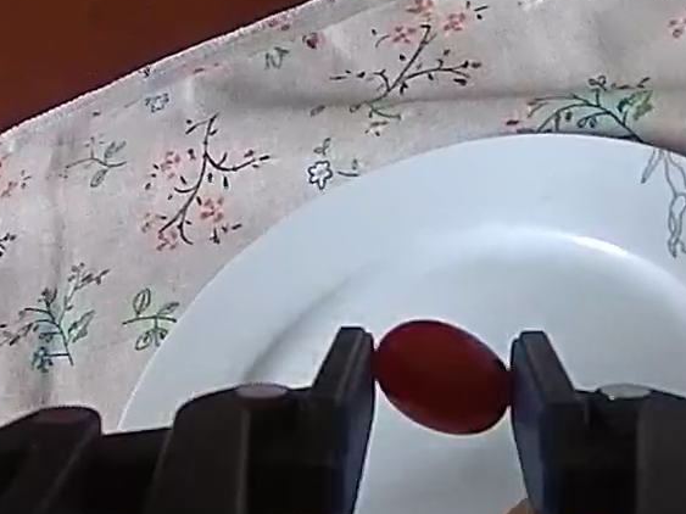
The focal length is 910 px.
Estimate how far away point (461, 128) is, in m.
0.290
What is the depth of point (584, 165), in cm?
25.7
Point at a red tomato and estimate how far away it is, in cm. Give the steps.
Position in the image: (431, 366)
Endpoints: (419, 423), (464, 331)
Size in pixels = sqrt((464 - 419)^2 + (423 - 331)^2) = 102 px
Real size ≈ 1.6 cm
Distance = focal length * real size / size in pixels = 910 * 1.6 / 102 = 14.3 cm
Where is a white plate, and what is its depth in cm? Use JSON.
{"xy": [662, 273], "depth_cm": 23.0}
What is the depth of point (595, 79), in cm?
30.0
